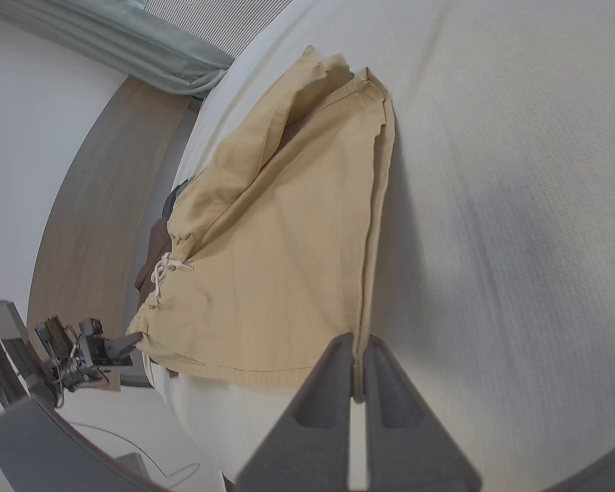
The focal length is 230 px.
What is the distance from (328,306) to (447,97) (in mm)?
171

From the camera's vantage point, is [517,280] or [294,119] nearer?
[517,280]

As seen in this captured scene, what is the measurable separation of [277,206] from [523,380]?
0.747 ft

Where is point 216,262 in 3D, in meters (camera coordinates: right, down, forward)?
(-0.121, 0.023, 0.312)

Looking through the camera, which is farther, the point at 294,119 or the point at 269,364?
the point at 294,119

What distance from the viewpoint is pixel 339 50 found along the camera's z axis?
248 millimetres

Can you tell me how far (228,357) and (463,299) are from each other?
235 millimetres

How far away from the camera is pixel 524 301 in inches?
3.12

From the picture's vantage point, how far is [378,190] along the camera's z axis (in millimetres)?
138

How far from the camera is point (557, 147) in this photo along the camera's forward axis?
2.74 inches

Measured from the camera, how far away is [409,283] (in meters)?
0.13

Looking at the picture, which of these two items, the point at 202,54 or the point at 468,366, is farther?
the point at 202,54

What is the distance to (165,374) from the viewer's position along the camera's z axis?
52.3 cm

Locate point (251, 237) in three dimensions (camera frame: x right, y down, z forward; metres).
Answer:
(-0.062, -0.009, 0.263)

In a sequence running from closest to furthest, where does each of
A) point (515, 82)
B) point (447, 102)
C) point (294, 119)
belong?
point (515, 82)
point (447, 102)
point (294, 119)

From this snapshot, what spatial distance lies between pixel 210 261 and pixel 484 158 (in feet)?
1.09

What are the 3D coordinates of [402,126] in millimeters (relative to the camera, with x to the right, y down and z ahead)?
(68, -88, 150)

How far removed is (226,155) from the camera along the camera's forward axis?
266 mm

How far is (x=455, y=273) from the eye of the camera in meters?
0.11

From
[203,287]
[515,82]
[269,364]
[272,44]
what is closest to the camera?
[515,82]

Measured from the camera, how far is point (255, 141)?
0.24 meters

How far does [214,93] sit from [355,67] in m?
1.10

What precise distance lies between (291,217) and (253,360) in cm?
13.7
